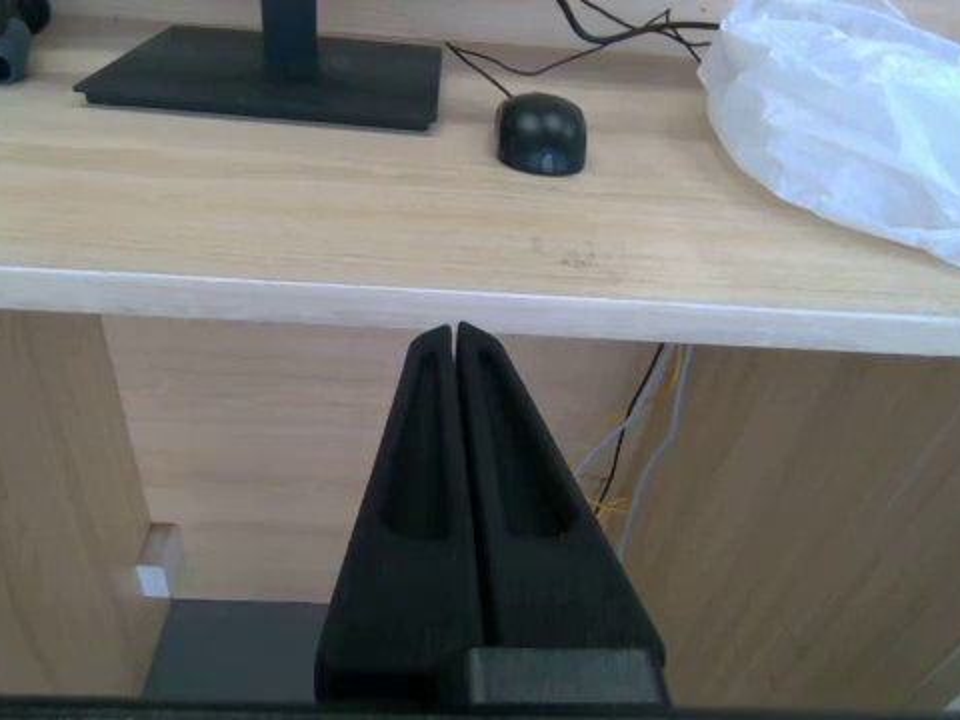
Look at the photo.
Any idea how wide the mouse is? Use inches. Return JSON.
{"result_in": 1.9}
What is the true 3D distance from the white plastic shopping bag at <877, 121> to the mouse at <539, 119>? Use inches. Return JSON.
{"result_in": 6.3}
